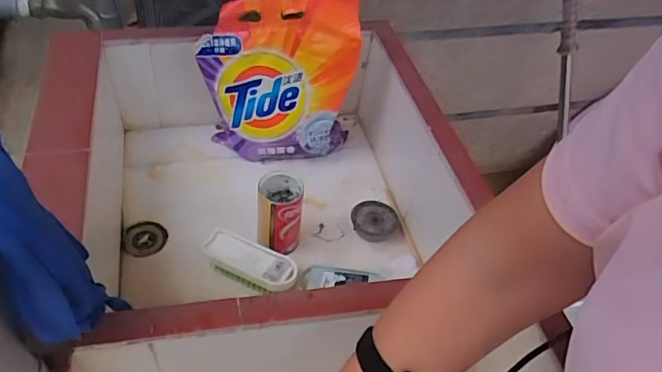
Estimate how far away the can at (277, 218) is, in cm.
77.7
